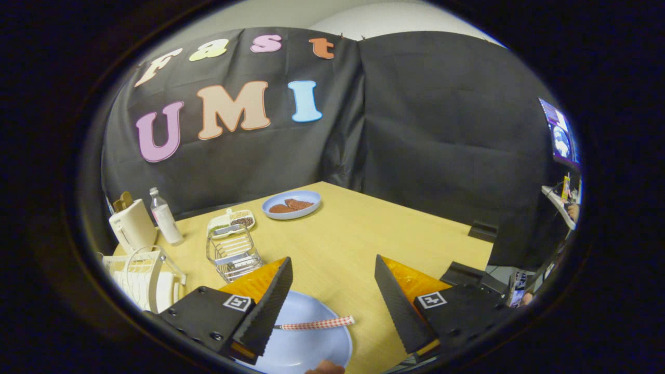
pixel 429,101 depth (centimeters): 69.8
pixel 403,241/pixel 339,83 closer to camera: pixel 403,241
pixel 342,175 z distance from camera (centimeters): 106.8
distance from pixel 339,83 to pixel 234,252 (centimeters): 115.5
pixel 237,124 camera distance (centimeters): 65.5
